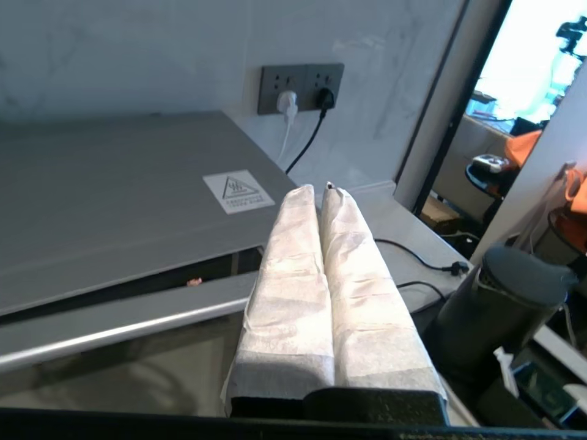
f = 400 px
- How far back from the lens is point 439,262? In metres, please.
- 0.919 metres.
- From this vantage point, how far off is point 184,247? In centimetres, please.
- 36.6 centimetres.
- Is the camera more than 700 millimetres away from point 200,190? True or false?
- False.
